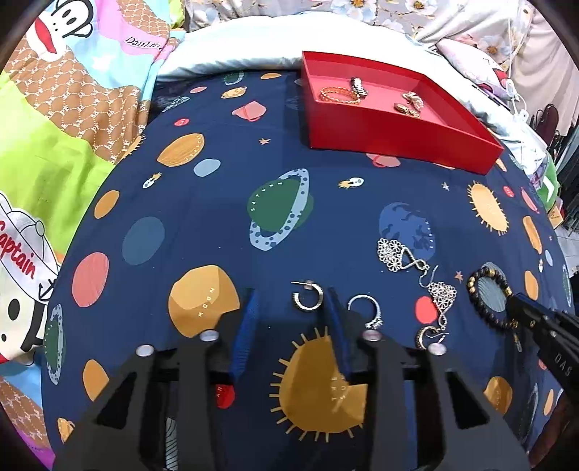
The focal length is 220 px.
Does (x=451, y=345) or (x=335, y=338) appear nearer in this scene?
(x=335, y=338)

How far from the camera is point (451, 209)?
16.8 cm

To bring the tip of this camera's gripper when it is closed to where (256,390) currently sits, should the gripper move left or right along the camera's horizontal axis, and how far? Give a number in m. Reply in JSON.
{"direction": "left", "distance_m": 0.018}

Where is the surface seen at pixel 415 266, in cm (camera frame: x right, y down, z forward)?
(9.0, 2.2, 14.0)

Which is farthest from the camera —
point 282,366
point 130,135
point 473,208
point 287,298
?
point 130,135

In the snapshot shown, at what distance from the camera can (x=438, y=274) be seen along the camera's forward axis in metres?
0.137

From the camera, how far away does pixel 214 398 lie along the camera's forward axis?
0.170 feet

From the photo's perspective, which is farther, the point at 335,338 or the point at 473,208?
the point at 473,208

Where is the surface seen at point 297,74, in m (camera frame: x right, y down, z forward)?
(0.013, -0.284, 0.319)

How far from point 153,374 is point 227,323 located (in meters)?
0.039

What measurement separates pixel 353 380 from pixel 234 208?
135mm

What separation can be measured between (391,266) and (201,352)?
0.126 meters

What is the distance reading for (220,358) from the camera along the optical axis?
6.7 cm

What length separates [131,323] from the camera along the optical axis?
0.111 meters

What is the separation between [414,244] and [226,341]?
0.143m

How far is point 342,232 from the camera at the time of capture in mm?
153

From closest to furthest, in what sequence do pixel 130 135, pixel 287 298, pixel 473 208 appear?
1. pixel 287 298
2. pixel 473 208
3. pixel 130 135

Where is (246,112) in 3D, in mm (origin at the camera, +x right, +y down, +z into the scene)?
(-51, -148, 237)

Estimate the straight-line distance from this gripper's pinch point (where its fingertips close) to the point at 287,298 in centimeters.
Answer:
0.3

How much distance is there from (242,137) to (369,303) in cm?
18.9

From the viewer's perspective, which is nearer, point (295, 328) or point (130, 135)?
point (295, 328)

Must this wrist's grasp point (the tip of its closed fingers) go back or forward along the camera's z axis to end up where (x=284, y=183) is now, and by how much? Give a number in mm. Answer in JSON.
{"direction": "forward", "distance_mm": 44}

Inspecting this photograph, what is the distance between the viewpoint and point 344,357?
0.231ft

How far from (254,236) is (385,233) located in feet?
0.308

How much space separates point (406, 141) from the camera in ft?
0.589

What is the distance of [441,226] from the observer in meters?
0.158

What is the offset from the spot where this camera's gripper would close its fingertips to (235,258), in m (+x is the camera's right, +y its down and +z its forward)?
(-0.034, -0.020, 0.010)
